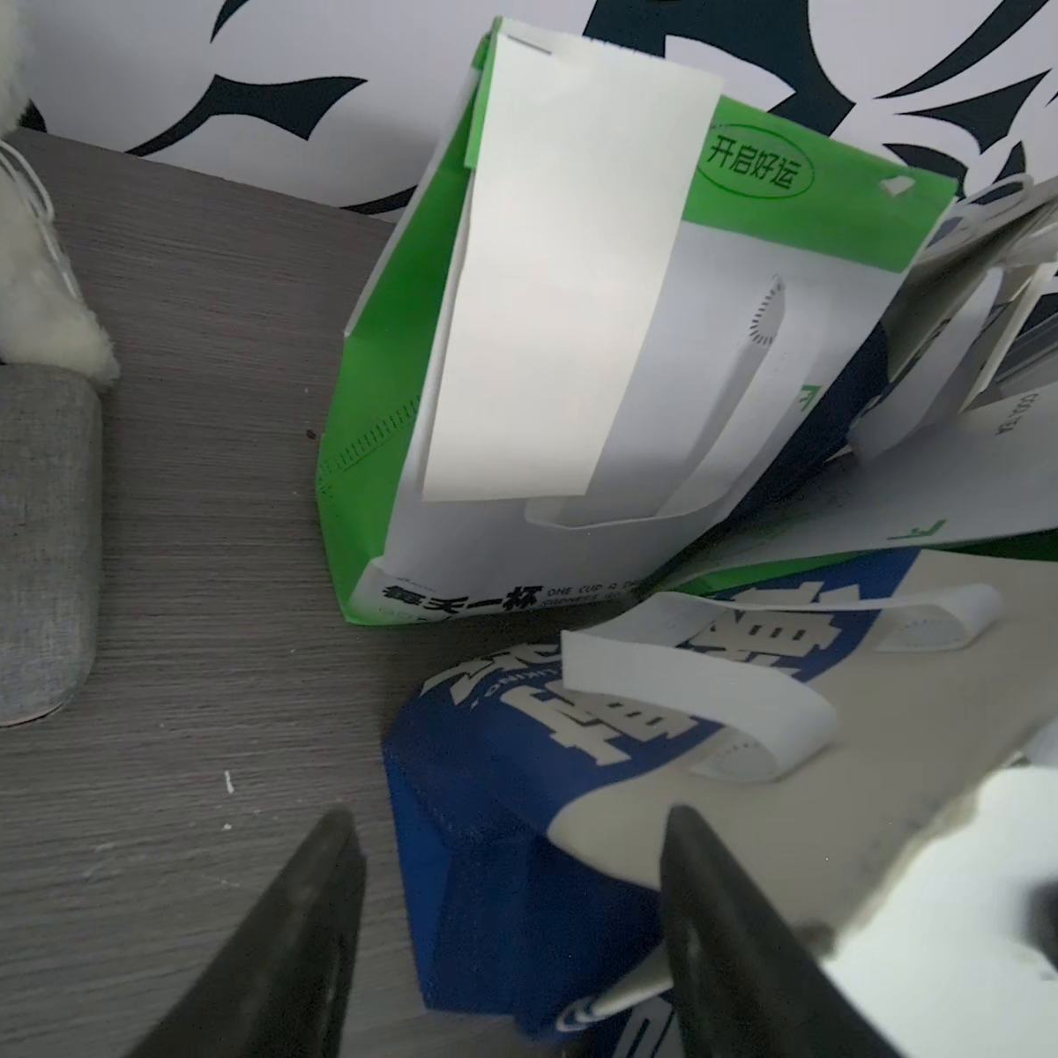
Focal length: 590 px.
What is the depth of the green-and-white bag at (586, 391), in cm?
22.9
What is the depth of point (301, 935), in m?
0.070
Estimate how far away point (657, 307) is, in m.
0.190
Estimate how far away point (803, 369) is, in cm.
23.8
